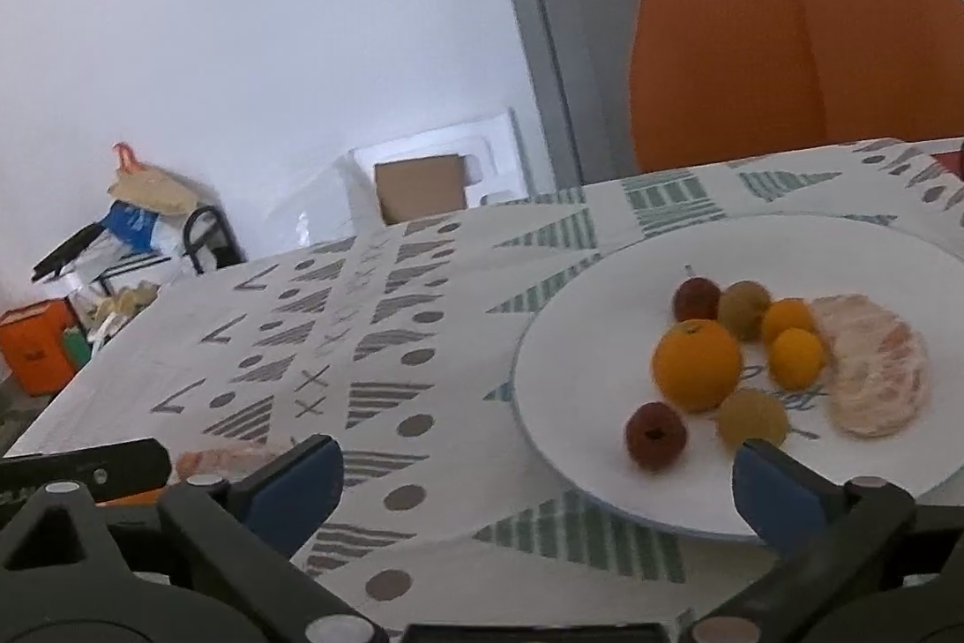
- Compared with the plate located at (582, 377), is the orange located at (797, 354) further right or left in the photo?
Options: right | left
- right
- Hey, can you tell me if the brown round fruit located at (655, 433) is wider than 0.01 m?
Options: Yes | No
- Yes
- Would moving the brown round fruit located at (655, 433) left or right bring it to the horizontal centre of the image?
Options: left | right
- left
